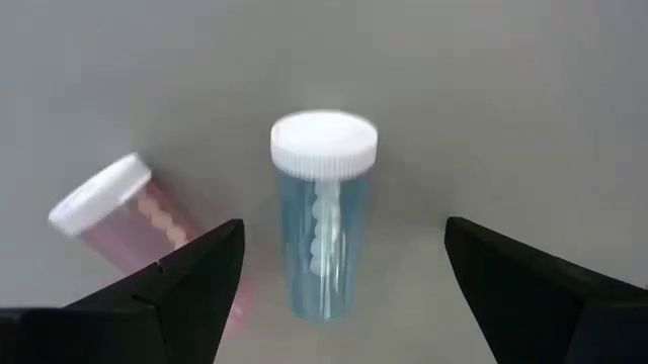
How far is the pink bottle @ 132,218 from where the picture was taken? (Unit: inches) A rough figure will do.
around 4 in
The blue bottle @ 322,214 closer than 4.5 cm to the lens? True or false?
false
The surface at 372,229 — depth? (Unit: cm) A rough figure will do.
around 11 cm
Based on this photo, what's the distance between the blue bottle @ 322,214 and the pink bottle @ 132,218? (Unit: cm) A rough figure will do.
around 5 cm
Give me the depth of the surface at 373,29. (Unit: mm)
around 78 mm
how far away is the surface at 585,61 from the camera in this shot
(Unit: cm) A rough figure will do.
around 8 cm
